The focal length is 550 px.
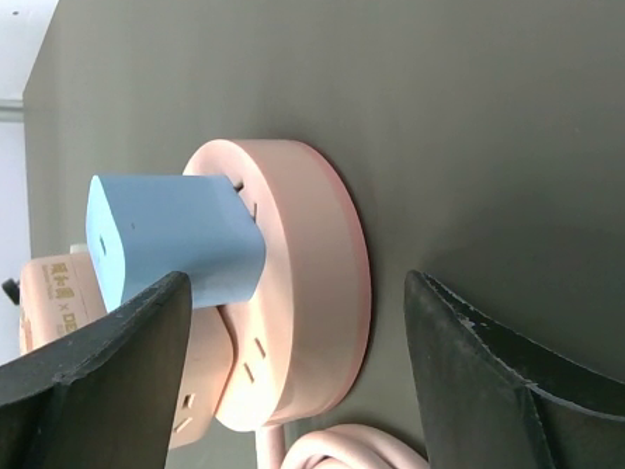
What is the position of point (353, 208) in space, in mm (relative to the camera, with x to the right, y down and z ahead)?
(13, -8, 174)

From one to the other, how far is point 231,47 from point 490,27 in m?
0.144

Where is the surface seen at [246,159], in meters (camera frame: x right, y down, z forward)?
(-0.021, -0.024, 0.174)

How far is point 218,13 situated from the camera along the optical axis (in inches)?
10.05

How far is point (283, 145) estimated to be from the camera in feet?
0.614

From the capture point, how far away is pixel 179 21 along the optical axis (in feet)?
0.971

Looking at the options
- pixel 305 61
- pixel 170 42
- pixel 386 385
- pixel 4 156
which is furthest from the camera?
pixel 4 156

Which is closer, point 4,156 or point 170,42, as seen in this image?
point 170,42

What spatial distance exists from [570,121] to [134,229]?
112 mm

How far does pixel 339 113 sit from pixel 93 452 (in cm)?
13.1

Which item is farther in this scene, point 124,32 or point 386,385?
point 124,32

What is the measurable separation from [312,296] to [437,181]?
47mm

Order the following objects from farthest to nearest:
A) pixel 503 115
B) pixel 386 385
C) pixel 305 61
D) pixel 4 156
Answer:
pixel 4 156 → pixel 305 61 → pixel 386 385 → pixel 503 115

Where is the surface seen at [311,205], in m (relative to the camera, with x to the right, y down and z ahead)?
(0.000, -0.009, 0.166)

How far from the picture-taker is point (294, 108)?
8.08 inches

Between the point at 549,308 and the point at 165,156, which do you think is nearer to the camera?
the point at 549,308

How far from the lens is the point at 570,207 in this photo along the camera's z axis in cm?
11.7

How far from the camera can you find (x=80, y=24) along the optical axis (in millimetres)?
497

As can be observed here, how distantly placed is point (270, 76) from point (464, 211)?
0.111 metres

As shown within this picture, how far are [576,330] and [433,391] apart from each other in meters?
0.033

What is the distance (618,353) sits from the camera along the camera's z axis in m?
0.111

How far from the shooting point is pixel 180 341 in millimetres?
136

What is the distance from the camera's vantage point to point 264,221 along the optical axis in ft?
0.541
